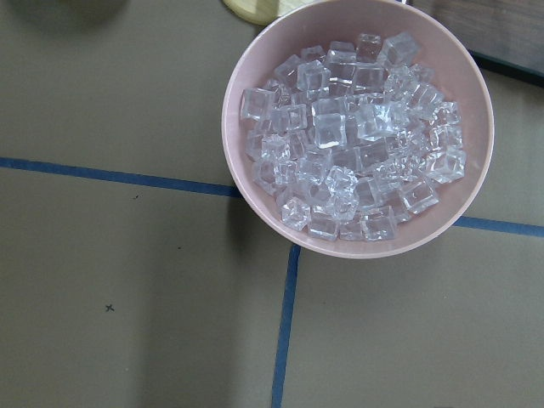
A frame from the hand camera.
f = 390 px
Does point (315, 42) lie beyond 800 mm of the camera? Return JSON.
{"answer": false}
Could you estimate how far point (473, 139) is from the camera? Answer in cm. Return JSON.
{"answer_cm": 30.9}
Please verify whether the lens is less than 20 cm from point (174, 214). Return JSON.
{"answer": false}
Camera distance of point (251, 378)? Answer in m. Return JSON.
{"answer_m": 0.362}
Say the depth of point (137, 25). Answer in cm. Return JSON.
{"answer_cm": 40.0}
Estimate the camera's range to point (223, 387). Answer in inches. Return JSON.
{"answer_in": 14.2}
